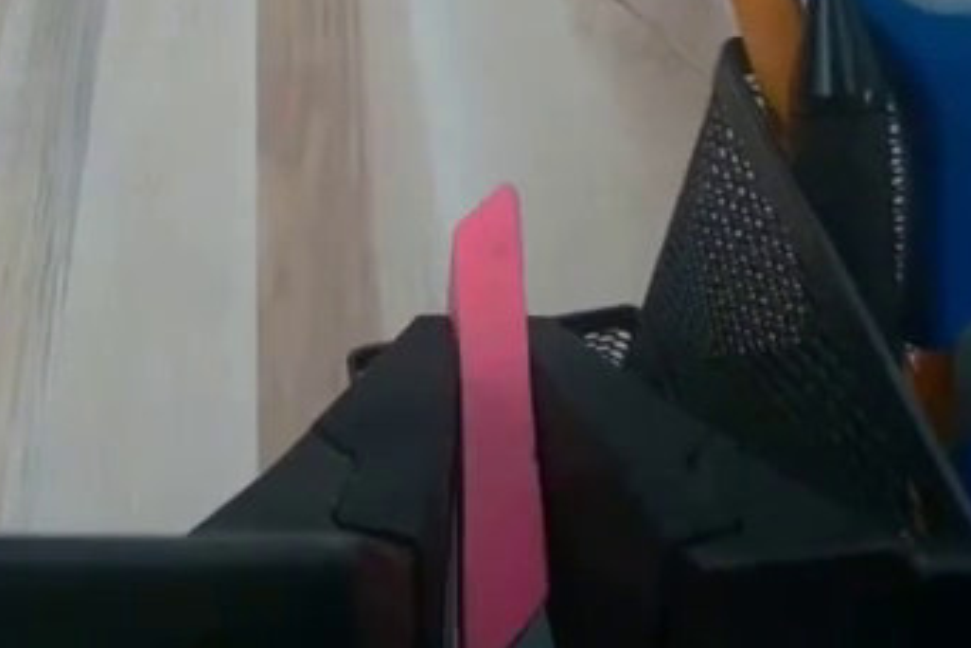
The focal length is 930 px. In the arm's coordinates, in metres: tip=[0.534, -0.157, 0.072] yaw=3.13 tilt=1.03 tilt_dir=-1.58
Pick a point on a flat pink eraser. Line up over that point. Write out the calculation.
Flat pink eraser: pixel (489, 419)
Spot straight below the gripper: (484, 346)
Offset right in the picture ~ -0.001 m
Offset up in the picture ~ -0.015 m
Picture right, in the arm's axes = (cos(yaw), sin(yaw)) = (cos(3.13), sin(3.13)) = (-1.000, 0.012)
Picture up, in the arm's axes = (-sin(yaw), cos(yaw)) = (-0.012, -1.000)
Move = offset right * picture right + offset up * picture up = -0.001 * (-1.000, 0.012) + (-0.015) * (-0.012, -1.000) = (0.001, 0.015) m
New position = tip + move = (0.534, -0.157) + (0.001, 0.015) = (0.535, -0.142) m
Distance to move = sqrt(0.001**2 + 0.015**2) = 0.015 m
Lined up to begin with (within 0.02 m)? 0.015 < 0.02, so yes
